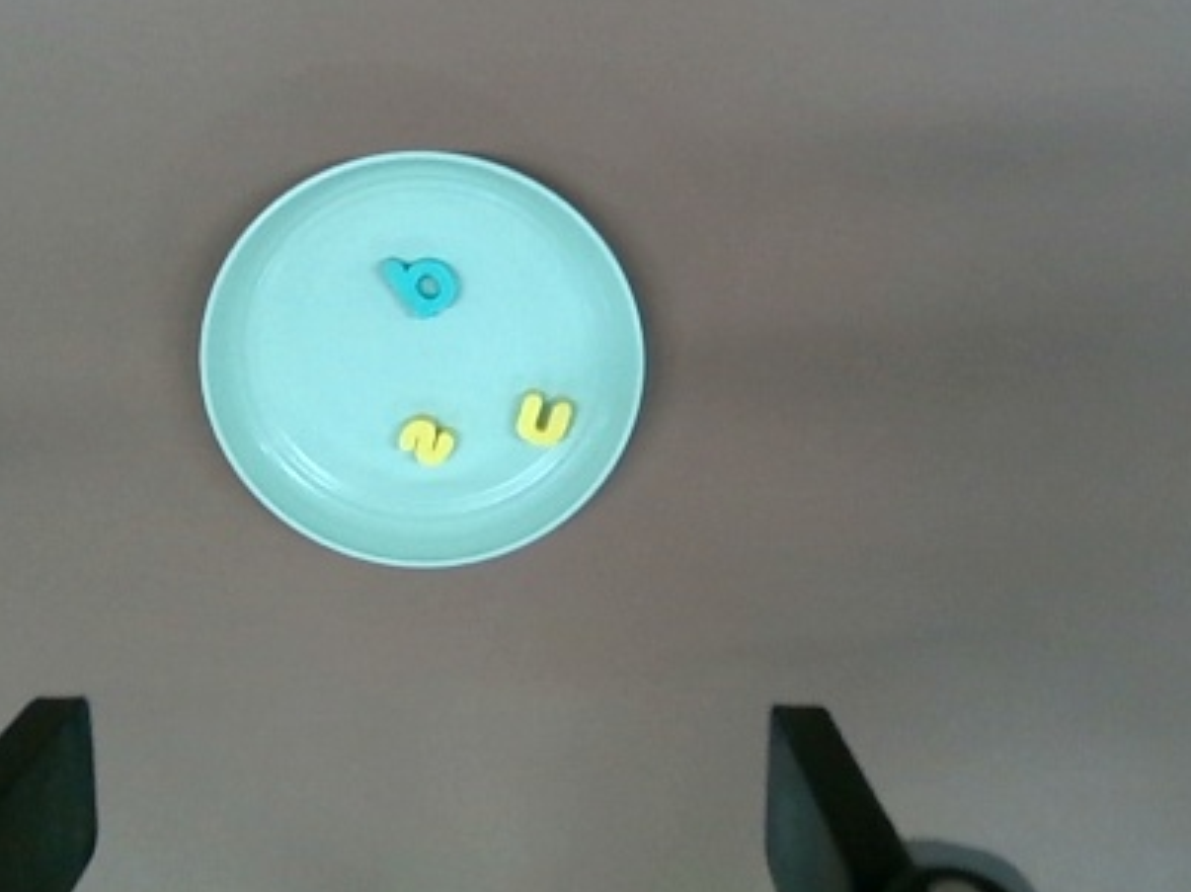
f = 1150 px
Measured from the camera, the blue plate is 53.1 cm away.
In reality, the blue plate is 19.7 cm wide.
